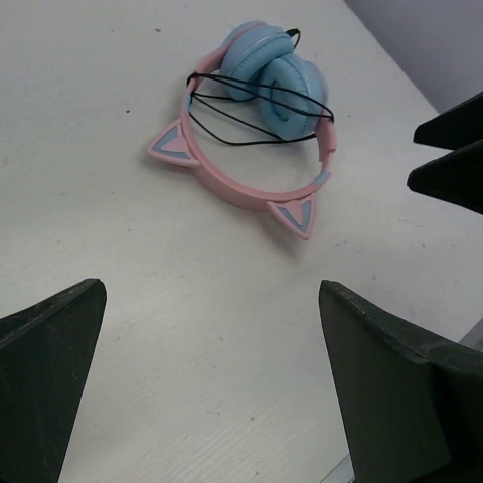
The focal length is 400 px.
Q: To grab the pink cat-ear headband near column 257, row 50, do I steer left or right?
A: Right.
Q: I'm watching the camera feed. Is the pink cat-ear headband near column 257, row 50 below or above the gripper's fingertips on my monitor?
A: Above.
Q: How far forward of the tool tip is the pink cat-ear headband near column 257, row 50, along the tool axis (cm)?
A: 32.4 cm.
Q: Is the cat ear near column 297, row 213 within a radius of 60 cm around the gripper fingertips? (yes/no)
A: Yes.
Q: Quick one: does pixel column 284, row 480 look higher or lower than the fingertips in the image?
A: Lower.
